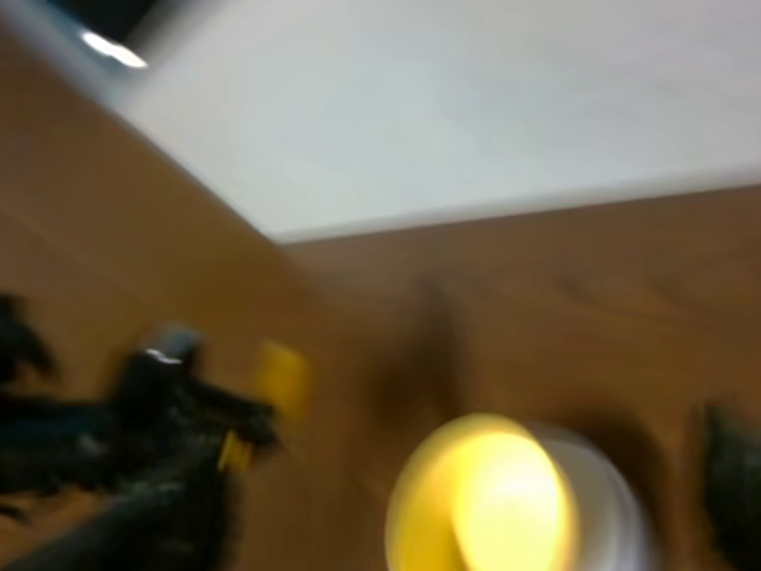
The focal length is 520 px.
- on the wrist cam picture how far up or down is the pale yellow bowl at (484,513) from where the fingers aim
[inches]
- 8.1 inches down
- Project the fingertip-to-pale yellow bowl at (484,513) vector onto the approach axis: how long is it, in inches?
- ~6.7 inches
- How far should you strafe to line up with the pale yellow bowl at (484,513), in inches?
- 1.0 inches to the right
